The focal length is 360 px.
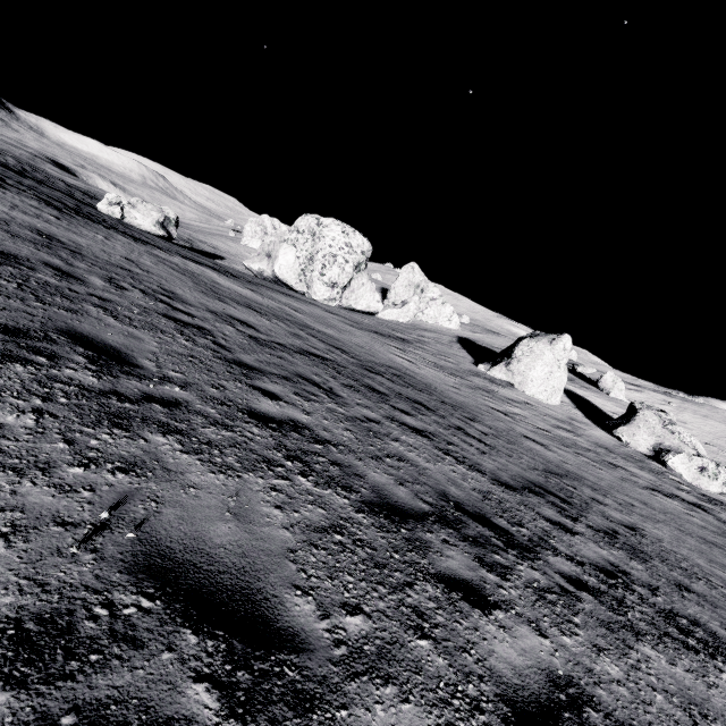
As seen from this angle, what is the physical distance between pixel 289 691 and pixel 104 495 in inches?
72.9

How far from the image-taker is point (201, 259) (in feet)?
80.9

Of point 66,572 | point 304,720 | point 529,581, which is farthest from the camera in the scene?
point 529,581

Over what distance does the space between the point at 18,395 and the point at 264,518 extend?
99.0 inches

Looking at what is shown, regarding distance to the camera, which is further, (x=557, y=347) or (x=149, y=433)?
(x=557, y=347)

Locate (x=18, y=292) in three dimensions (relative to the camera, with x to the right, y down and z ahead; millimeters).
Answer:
(-5242, -1080, 5527)

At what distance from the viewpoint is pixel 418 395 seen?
12328 mm

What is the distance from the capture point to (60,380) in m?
3.81

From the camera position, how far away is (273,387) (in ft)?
21.7

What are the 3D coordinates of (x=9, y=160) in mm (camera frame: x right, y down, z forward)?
(-32914, -18861, 33812)

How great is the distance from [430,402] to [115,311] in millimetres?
9068

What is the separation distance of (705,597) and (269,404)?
341 inches

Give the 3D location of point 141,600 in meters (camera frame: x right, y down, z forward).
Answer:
(-1.28, 1.37, 2.10)

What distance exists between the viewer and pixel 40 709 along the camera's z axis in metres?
1.52

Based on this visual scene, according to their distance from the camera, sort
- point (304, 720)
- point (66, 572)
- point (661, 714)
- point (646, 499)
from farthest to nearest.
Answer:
point (646, 499) → point (661, 714) → point (66, 572) → point (304, 720)

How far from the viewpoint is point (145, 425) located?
372cm

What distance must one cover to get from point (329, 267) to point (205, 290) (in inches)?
779

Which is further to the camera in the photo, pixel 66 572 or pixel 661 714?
pixel 661 714

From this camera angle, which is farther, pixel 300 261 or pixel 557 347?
pixel 300 261

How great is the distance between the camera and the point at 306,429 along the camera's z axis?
18.2ft

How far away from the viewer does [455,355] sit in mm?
29547

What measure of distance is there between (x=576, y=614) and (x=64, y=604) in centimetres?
483

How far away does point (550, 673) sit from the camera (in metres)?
3.05
